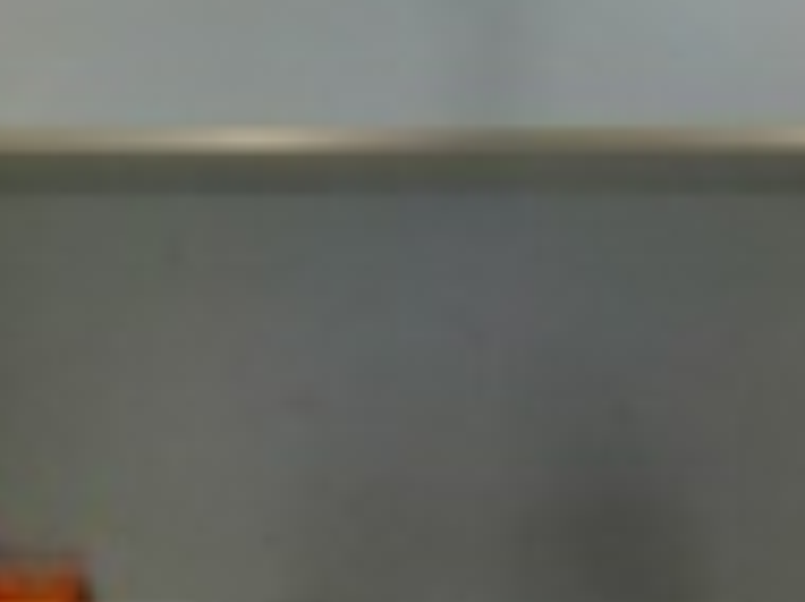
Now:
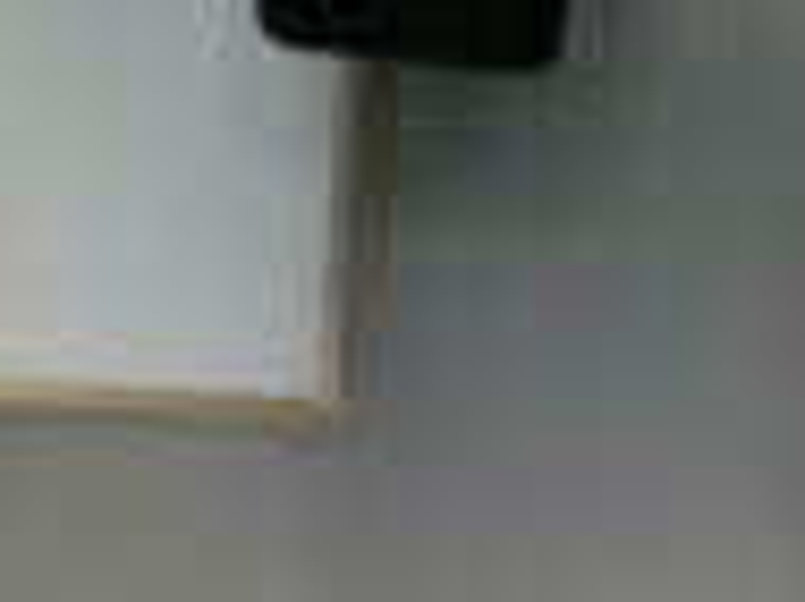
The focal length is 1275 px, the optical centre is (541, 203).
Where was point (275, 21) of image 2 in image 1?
out of view
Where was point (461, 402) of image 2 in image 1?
out of view
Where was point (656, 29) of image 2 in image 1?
out of view
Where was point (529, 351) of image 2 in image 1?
out of view
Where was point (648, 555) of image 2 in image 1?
out of view
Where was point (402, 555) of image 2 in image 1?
out of view
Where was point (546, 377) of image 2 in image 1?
out of view
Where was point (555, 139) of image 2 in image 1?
out of view
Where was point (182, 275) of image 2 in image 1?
out of view
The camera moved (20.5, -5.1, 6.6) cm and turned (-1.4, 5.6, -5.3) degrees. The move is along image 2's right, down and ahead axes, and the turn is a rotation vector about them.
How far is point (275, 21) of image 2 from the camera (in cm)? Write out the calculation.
In image 1: out of view, so can't triangulate
Depth: about 20.1 cm
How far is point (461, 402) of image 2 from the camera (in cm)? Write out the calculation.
In image 1: out of view, so can't triangulate
Depth: about 28.1 cm
